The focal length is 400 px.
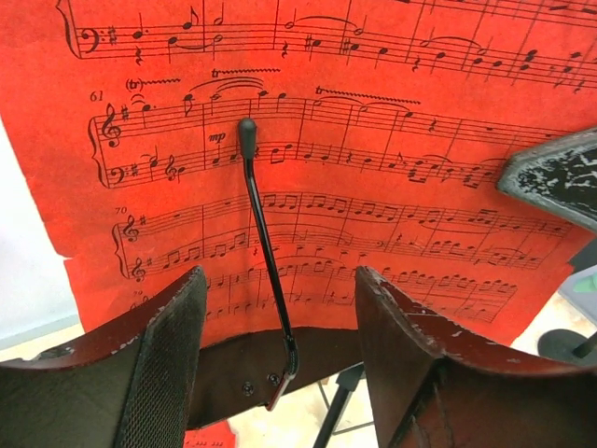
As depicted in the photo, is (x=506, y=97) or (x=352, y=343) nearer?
(x=506, y=97)

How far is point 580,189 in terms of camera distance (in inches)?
5.33

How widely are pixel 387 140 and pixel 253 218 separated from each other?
0.057 metres

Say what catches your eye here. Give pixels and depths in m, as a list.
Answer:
- page [326,140]: 0.134 m

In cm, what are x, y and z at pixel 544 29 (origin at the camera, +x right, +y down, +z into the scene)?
(6.9, -5.5, 11.5)

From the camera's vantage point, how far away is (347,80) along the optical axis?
0.120 meters

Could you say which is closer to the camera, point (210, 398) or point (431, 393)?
point (431, 393)

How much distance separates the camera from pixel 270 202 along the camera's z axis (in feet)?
0.494

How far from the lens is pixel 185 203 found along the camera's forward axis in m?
0.135

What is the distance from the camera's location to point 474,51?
0.385 feet

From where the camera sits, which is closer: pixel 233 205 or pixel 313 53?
pixel 313 53

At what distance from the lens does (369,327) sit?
0.122 m

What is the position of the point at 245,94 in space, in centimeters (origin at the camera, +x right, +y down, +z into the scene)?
(-1.6, -3.8, 11.8)

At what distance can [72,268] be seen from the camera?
13.2cm

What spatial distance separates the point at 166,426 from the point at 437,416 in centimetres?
6.0

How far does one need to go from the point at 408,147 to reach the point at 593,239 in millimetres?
94

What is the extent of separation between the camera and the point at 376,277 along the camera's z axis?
0.133m

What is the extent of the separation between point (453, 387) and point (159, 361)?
5.9 cm
